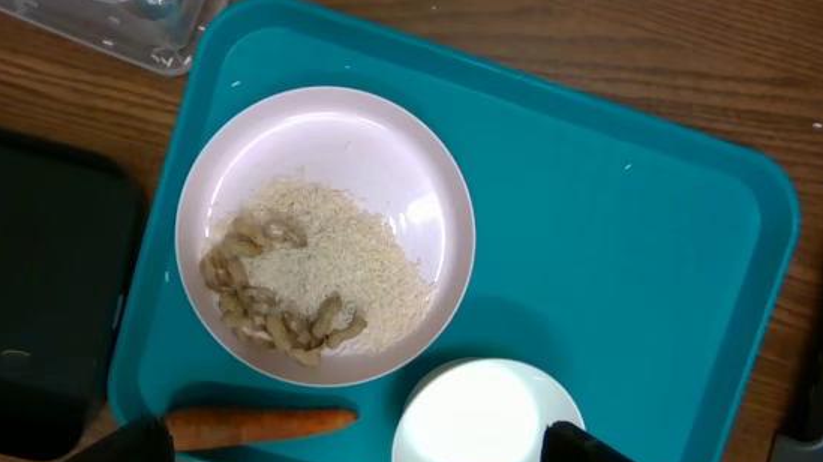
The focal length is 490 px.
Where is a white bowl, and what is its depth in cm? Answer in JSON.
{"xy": [324, 131], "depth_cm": 31.0}
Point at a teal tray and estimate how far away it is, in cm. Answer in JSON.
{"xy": [637, 215], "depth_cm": 33.1}
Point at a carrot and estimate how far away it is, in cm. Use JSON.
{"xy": [204, 426], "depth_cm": 30.0}
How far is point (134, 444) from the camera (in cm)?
8.1
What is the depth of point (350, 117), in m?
0.308
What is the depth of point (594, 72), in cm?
32.5
